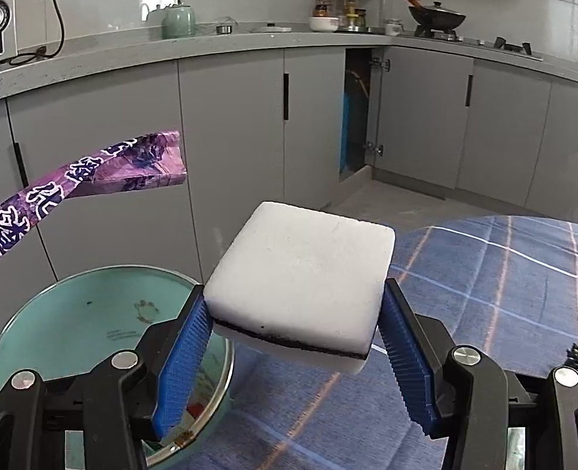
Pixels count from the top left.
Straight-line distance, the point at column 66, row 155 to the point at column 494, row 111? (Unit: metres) ~1.62 metres
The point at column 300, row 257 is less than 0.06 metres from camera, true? Nope
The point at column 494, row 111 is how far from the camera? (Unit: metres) ~1.37 metres
